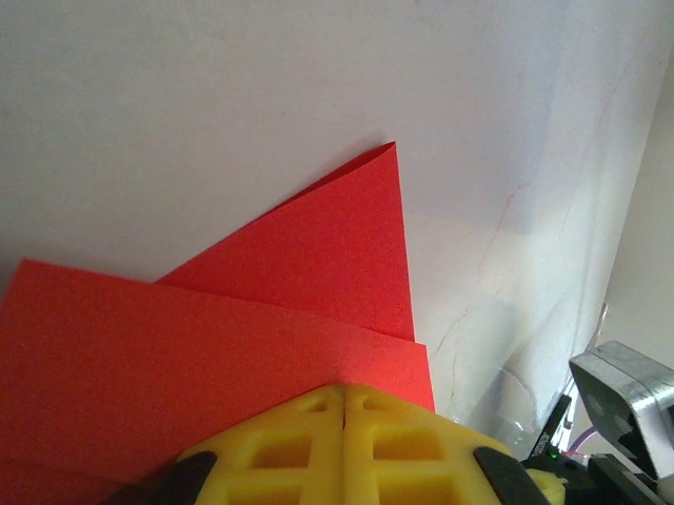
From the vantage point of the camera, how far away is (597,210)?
313mm

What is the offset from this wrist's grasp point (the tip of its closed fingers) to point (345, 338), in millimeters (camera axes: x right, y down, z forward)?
(0, -16, -5)

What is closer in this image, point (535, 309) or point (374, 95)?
point (374, 95)

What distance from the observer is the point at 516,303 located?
19.7 centimetres

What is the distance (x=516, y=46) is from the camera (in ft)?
0.401

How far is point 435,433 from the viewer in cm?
6.9

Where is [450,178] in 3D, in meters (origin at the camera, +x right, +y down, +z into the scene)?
(0.030, -0.020, 0.111)

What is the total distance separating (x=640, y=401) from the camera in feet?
0.514

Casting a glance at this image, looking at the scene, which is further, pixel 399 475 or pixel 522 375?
pixel 522 375

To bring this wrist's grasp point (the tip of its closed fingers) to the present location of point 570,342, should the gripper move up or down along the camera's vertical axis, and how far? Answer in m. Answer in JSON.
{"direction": "down", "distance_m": 0.050}

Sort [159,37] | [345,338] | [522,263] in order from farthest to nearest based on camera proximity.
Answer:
[522,263] > [345,338] > [159,37]

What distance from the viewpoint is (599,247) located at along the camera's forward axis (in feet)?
1.234

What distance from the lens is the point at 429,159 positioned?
0.100 meters

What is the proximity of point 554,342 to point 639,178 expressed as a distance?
0.331 meters

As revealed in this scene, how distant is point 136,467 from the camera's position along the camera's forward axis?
0.060 meters

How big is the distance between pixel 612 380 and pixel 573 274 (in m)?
0.151

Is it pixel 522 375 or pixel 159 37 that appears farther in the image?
pixel 522 375

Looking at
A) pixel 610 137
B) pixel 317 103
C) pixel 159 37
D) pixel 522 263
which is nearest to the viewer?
pixel 159 37

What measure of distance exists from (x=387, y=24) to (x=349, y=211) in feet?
0.115

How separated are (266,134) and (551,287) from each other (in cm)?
23.9

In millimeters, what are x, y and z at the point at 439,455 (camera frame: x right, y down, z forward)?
(16, 32, 64)

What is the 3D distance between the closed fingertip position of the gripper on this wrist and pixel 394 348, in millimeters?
19

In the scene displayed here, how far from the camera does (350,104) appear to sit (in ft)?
0.243

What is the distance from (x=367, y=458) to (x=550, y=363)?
319 mm

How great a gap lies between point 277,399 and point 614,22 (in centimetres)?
24.3

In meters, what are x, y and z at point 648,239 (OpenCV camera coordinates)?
(0.402, -0.016, 0.530)

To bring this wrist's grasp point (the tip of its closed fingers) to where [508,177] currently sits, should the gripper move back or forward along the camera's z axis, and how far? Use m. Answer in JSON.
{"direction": "forward", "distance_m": 0.051}
